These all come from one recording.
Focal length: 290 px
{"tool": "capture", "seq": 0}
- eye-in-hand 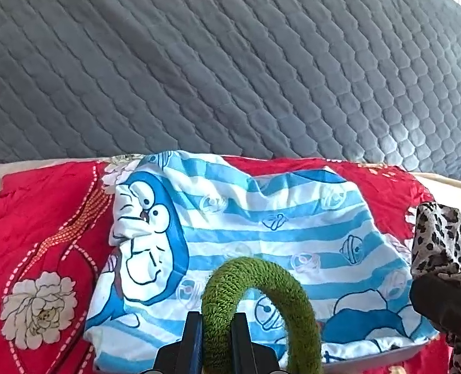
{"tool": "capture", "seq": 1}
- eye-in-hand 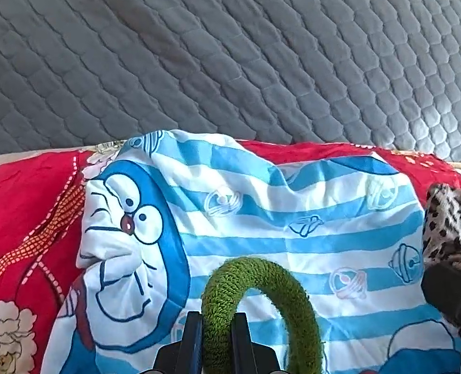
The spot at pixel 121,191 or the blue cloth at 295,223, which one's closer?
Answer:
The spot at pixel 121,191.
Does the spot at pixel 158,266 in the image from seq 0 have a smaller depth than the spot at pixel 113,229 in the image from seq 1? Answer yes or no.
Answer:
No.
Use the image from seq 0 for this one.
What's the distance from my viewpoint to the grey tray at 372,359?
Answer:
0.196 metres.
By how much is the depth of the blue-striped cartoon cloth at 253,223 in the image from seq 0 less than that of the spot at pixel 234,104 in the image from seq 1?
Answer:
0.115 metres.
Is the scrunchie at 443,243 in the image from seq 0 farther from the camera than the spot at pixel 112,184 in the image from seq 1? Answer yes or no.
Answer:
No.
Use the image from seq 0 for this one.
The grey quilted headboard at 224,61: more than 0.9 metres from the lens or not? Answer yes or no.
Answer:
No.
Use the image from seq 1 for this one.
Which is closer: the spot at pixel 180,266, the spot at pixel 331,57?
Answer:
The spot at pixel 180,266.
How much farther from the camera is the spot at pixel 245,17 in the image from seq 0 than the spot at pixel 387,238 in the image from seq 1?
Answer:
0.250 metres.
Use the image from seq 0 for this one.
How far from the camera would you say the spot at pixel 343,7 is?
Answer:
0.524 metres.
